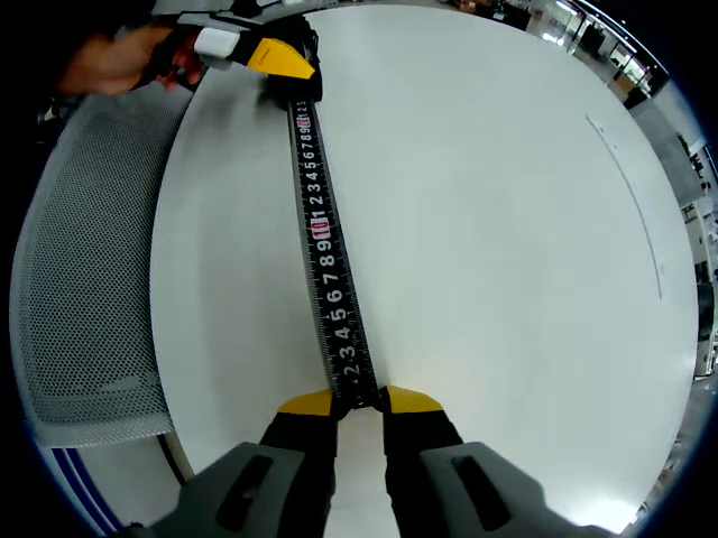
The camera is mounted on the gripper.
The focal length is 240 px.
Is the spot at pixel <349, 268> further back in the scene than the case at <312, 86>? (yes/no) No
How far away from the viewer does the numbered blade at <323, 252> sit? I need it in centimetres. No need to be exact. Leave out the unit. 12
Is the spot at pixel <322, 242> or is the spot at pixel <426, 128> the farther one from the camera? spot at pixel <426, 128>
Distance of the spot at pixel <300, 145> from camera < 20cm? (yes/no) Yes
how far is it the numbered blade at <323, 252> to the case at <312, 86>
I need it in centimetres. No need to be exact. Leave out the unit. 15
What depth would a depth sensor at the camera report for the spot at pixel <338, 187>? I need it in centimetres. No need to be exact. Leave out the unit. 15
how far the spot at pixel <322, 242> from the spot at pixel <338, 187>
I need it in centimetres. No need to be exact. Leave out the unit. 5
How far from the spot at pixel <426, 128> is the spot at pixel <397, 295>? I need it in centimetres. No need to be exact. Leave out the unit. 14
